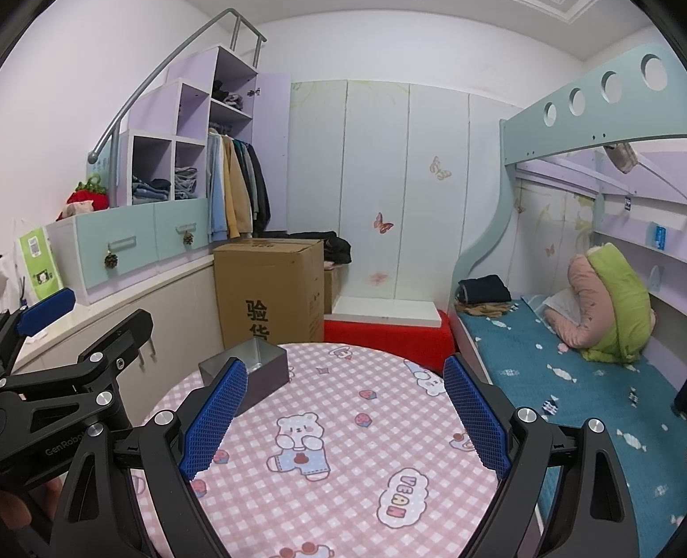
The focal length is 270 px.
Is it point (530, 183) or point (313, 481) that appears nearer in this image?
point (313, 481)

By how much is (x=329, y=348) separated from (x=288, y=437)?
0.904ft

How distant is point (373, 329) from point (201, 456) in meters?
1.474

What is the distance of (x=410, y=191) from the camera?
161.8 cm

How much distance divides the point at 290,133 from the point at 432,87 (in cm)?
98.8

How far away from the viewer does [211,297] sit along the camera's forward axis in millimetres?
1170

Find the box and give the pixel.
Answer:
(254, 371)

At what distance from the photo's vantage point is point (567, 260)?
1.509 metres

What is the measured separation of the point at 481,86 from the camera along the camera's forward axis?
4.338 feet

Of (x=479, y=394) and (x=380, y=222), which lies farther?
(x=380, y=222)

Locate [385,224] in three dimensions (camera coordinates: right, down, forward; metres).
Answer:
(0.266, -0.343, 1.703)

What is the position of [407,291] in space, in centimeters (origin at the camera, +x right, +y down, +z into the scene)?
(42.6, 8.1, 180.1)

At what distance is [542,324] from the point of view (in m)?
1.315

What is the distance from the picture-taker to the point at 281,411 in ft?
1.349

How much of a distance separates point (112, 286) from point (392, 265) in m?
1.553

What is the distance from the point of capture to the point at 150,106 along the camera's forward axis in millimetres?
852

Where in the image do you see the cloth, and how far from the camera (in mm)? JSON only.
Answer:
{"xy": [347, 437], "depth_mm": 362}

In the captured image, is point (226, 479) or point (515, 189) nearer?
point (226, 479)

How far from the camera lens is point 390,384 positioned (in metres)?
0.488
